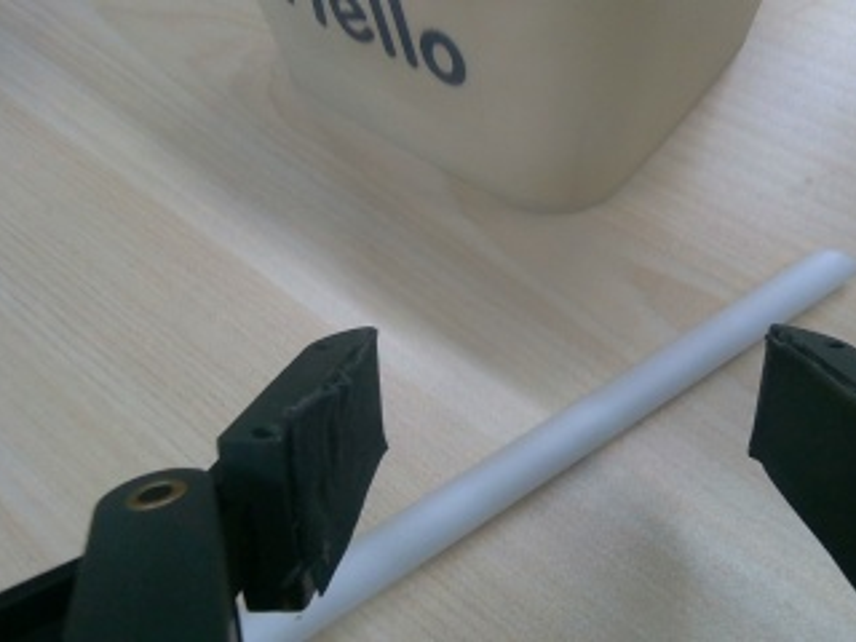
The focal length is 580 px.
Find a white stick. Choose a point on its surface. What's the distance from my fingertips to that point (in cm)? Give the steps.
Where the fingertips would meet: at (561, 354), depth: about 11.2 cm
White stick: at (490, 488), depth: about 14.0 cm
Forward = object depth - fingertip depth = 14.0 - 11.2 = 2.8 cm
Right of the fingertips: about -1.5 cm
Down from the fingertips: about 3.4 cm
Straight-line distance = sqrt(forward^2 + right^2 + down^2) = sqrt(2.8^2 + (-1.5)^2 + 3.4^2) = 4.7 cm
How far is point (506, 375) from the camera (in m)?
0.155
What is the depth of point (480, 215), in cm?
18.2
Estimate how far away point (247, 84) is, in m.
0.212
